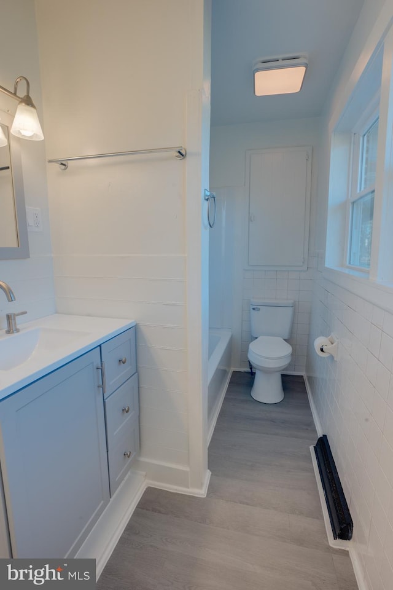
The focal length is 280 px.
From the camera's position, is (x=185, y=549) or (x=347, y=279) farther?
(x=347, y=279)

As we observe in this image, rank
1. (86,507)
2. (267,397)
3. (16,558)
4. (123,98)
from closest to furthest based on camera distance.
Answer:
(16,558) < (86,507) < (123,98) < (267,397)

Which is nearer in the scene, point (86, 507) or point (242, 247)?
point (86, 507)

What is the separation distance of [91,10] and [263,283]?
2299 millimetres

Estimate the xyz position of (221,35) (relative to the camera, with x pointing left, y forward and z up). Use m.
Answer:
(-0.14, 1.63, 1.49)

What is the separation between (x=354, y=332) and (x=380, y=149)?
808 millimetres

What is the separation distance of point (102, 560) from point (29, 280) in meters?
1.32

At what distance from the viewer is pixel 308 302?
281 centimetres

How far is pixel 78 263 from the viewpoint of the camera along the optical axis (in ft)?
5.18

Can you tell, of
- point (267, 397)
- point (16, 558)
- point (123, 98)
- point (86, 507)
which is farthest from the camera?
point (267, 397)

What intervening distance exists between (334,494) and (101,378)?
4.19 feet

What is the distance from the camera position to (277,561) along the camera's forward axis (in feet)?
3.99

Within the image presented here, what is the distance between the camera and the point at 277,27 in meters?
1.57

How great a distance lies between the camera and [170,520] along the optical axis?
140 centimetres

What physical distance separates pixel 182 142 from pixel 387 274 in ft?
3.46

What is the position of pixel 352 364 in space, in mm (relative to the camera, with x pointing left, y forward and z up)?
(-766, 1390, -339)

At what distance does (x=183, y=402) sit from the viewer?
4.92 feet

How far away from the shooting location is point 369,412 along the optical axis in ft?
3.70

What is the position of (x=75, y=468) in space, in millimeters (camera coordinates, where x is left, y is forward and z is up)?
(460, 1075, -656)

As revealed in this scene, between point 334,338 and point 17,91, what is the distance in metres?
2.14

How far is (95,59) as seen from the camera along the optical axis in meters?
1.38

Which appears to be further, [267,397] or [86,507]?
[267,397]

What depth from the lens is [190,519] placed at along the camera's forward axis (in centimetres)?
141
